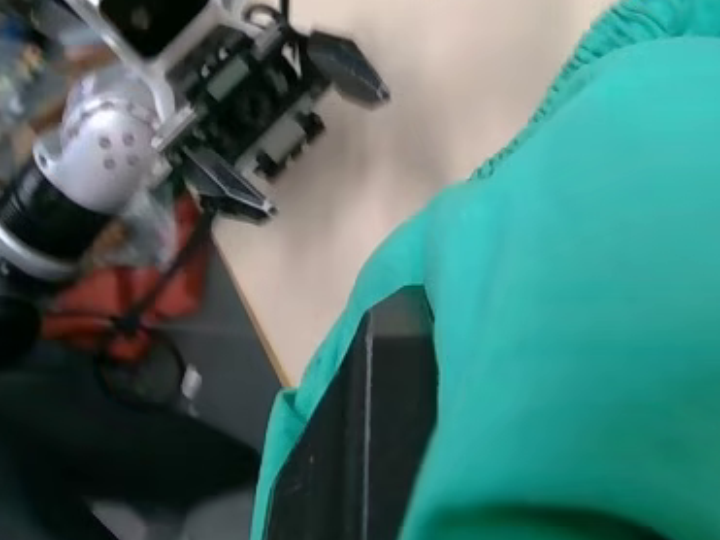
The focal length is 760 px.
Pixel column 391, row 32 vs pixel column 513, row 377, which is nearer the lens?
pixel column 513, row 377

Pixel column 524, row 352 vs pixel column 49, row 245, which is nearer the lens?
pixel column 524, row 352

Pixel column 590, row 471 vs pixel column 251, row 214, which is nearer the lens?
pixel column 590, row 471

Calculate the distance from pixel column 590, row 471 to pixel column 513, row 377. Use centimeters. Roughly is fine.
1

